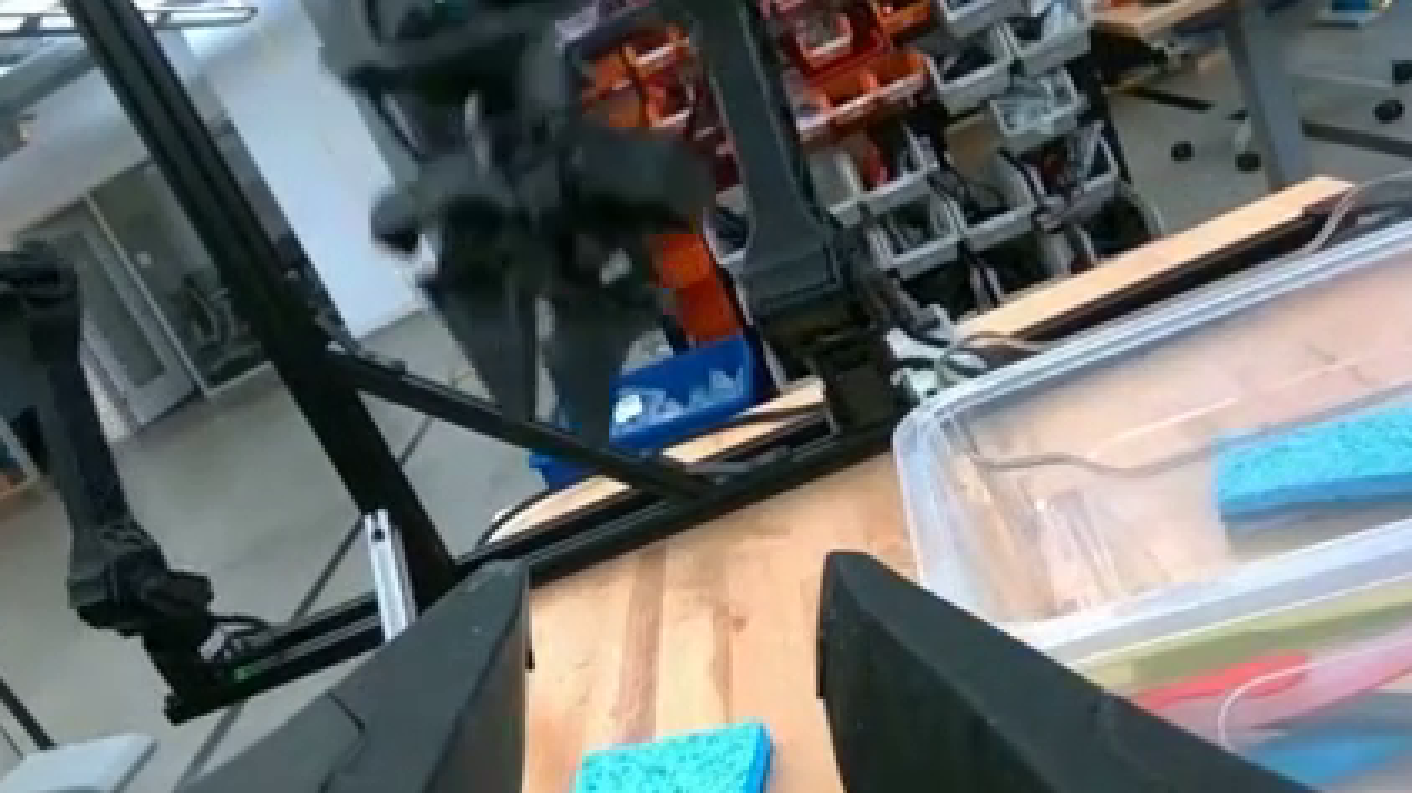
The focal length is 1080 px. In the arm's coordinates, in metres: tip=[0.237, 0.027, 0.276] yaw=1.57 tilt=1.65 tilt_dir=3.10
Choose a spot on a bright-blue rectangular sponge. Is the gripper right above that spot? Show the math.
Bright-blue rectangular sponge: at (1400, 453)
Spot straight below the gripper: below the picture
Error right in the picture ≈ 0.243 m
Error up in the picture ≈ 0.292 m
Picture right, in the arm's axes = (cos(yaw), sin(yaw)) = (cos(1.57), sin(1.57)) = (0.001, 1.000)
Picture up, in the arm's axes = (-sin(yaw), cos(yaw)) = (-1.000, 0.001)
Move = error right * picture right + error up * picture up = 0.243 * (0.001, 1.000) + 0.292 * (-1.000, 0.001) = (-0.292, 0.243) m
New position = tip + move = (0.237, 0.027) + (-0.292, 0.243) = (-0.055, 0.270) m
Length of the move = sqrt((-0.292)^2 + 0.243^2) = 0.380 m
Lined up (within 0.02 m)? 0.380 >= 0.02, so no
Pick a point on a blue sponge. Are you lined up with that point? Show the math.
Blue sponge: at (664, 791)
Spot straight below the gripper: below the picture
Error right in the picture ≈ -0.087 m
Error up in the picture ≈ 0.357 m
Picture right, in the arm's axes = (cos(yaw), sin(yaw)) = (cos(1.57), sin(1.57)) = (0.001, 1.000)
Picture up, in the arm's axes = (-sin(yaw), cos(yaw)) = (-1.000, 0.001)
Move = error right * picture right + error up * picture up = -0.087 * (0.001, 1.000) + 0.357 * (-1.000, 0.001) = (-0.357, -0.087) m
New position = tip + move = (0.237, 0.027) + (-0.357, -0.087) = (-0.120, -0.060) m
Length of the move = sqrt((-0.357)^2 + (-0.087)^2) = 0.367 m
Lined up (within 0.02 m)? 0.367 >= 0.02, so no
